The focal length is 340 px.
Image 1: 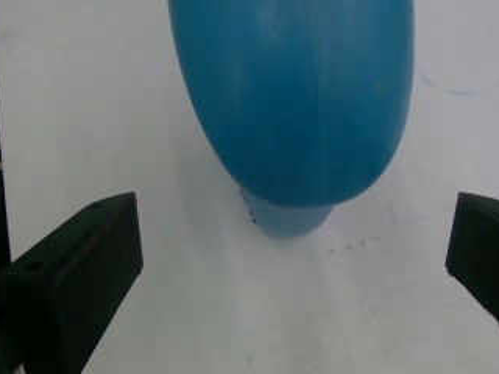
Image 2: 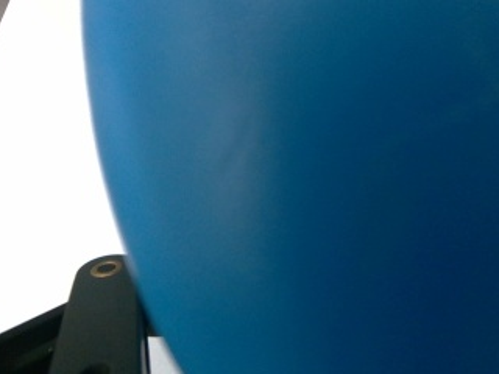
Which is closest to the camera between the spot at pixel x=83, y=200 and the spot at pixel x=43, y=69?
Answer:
the spot at pixel x=83, y=200
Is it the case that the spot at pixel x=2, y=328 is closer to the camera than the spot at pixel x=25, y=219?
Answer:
yes
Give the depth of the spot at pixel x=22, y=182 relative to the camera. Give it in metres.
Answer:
0.22 m
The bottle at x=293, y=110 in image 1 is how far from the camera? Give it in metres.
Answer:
0.06 m
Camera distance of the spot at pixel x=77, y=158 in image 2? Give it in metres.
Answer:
0.23 m
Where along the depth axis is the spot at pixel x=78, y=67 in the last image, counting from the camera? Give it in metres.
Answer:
0.29 m
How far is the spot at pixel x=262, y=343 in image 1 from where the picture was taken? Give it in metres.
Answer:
0.21 m
